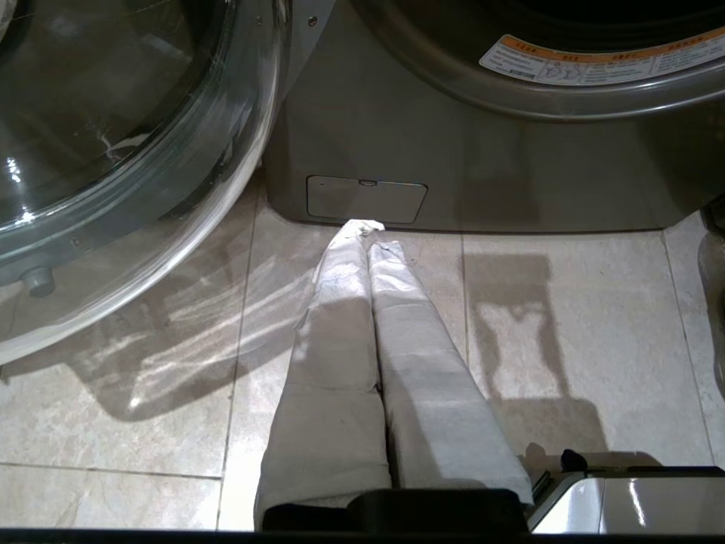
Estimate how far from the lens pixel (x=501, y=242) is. Looks like 79.6 cm.
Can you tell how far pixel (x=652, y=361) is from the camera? It's about 74.0 cm away.
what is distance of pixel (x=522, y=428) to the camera It's 68.5 cm away.
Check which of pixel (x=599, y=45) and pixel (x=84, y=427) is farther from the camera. Pixel (x=84, y=427) is deeper.
